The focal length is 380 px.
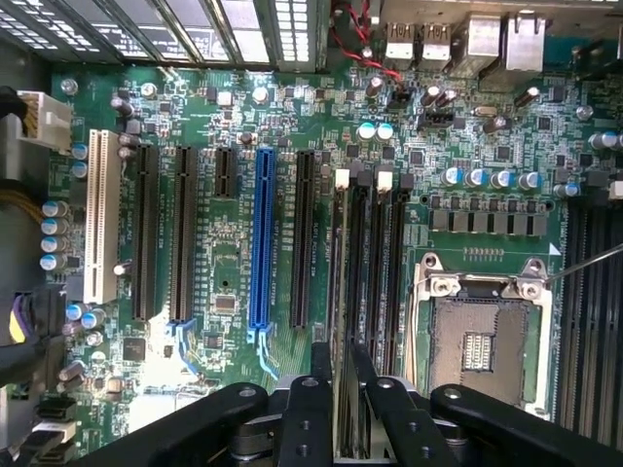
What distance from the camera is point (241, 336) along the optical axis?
20.3 centimetres

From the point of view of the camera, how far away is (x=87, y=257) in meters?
0.186

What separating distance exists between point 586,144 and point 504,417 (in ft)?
0.571

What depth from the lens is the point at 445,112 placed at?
195 millimetres

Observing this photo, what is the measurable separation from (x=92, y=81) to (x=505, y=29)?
20.4cm

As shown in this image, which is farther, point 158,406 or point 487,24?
point 158,406

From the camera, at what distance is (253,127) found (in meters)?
0.200

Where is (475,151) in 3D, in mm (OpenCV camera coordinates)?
(86, -45, 200)

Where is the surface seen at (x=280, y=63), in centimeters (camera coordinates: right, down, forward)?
(-1.5, -8.7, 19.0)

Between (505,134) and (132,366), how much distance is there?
0.232 metres

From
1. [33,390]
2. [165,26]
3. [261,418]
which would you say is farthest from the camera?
[33,390]

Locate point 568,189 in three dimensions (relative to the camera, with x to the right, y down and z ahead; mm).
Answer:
(132, -25, 193)

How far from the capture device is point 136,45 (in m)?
0.180

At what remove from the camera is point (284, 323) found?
202 millimetres

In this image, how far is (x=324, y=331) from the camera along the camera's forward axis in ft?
0.662

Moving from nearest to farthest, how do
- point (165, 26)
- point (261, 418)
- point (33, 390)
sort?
point (261, 418) → point (165, 26) → point (33, 390)

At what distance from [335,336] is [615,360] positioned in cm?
14.9

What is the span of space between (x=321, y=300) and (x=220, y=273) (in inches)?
2.17

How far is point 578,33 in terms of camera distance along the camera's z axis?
18.2 centimetres

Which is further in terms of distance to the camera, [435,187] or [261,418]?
[435,187]

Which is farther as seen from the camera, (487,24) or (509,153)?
(509,153)

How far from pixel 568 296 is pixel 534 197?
0.055m

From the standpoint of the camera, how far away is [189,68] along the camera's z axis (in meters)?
0.200
